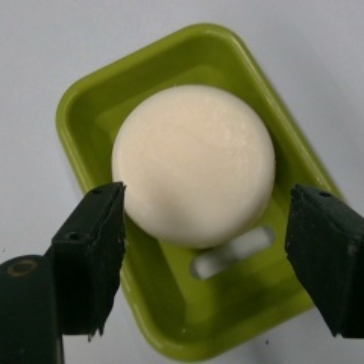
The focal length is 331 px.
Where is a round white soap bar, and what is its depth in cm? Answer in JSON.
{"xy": [194, 163], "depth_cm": 12.1}
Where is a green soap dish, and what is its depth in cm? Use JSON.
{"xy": [103, 114], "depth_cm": 16.3}
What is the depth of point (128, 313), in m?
0.159
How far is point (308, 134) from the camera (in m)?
0.170
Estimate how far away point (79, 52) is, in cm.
19.7
